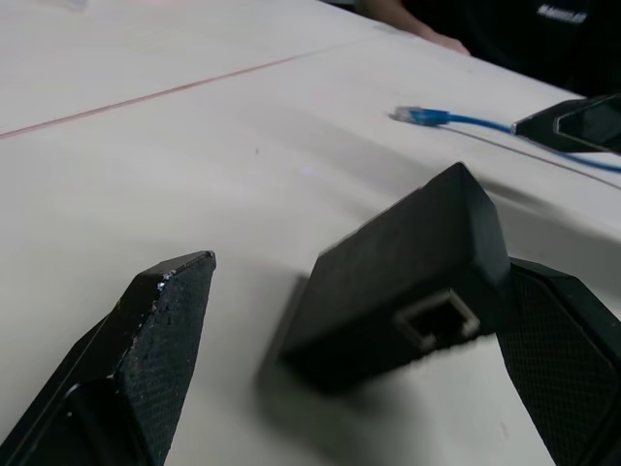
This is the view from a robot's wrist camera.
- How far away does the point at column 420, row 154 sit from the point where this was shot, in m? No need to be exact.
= 0.23
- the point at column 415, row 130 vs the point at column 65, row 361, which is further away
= point at column 415, row 130
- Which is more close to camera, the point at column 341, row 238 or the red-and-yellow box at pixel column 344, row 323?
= not in view
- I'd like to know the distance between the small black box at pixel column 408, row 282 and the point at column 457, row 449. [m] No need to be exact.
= 0.05
